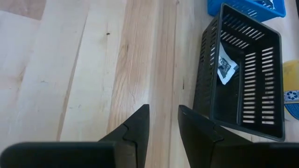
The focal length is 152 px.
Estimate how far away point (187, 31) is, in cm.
23.2
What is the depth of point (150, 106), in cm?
18.6
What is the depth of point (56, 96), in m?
0.153
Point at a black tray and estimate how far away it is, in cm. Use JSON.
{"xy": [243, 75], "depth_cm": 24.5}
